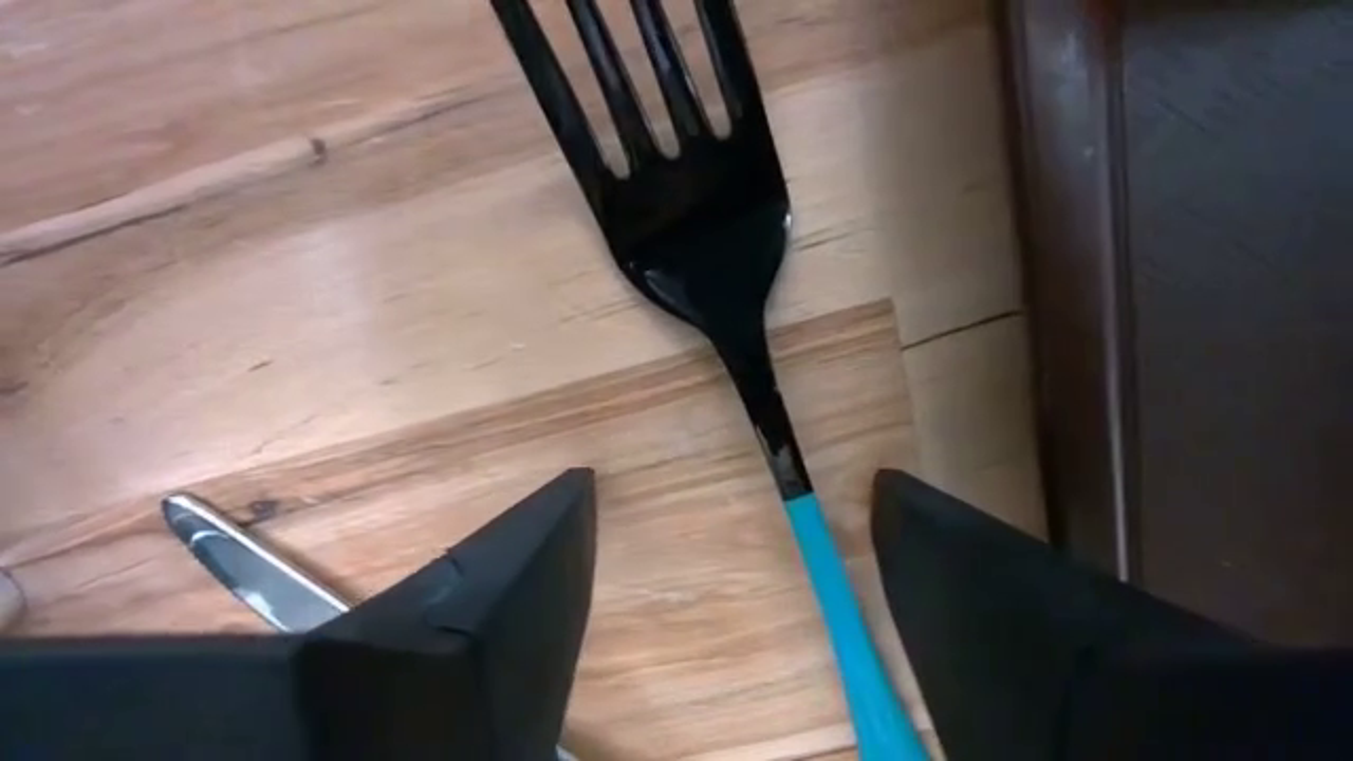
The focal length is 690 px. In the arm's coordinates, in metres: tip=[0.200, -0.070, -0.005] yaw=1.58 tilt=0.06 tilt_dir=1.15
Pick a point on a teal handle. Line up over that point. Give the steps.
Teal handle: at (833, 597)
Going straight down, the gripper lands at: (743, 497)
Gap right in the picture ≈ 0.015 m
Gap up in the picture ≈ -0.017 m
Picture right, in the arm's axes = (cos(yaw), sin(yaw)) = (cos(1.58), sin(1.58)) = (-0.009, 1.000)
Picture up, in the arm's axes = (-sin(yaw), cos(yaw)) = (-1.000, -0.009)
Move = gap right · picture right + gap up · picture up = 0.015 · (-0.009, 1.000) + (-0.017) · (-1.000, -0.009) = (0.017, 0.015) m
Goal = tip + move = (0.200, -0.070) + (0.017, 0.015) = (0.217, -0.055) m
Length of the move = √(0.017² + 0.015²) = 0.023 m
Lined up already (within 0.02 m)? 0.023 ≥ 0.02, so no
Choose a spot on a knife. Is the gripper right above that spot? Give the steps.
Knife: at (242, 561)
Going straight down, the gripper lands at: (743, 497)
Gap right in the picture ≈ -0.086 m
Gap up in the picture ≈ -0.012 m
Picture right, in the arm's axes = (cos(yaw), sin(yaw)) = (cos(1.58), sin(1.58)) = (-0.009, 1.000)
Picture up, in the arm's axes = (-sin(yaw), cos(yaw)) = (-1.000, -0.009)
Move = gap right · picture right + gap up · picture up = -0.086 · (-0.009, 1.000) + (-0.012) · (-1.000, -0.009) = (0.013, -0.086) m
Goal = tip + move = (0.200, -0.070) + (0.013, -0.086) = (0.213, -0.156) m
Length of the move = √(0.013² + (-0.086)²) = 0.087 m
Lined up (within 0.02 m)? 0.087 ≥ 0.02, so no
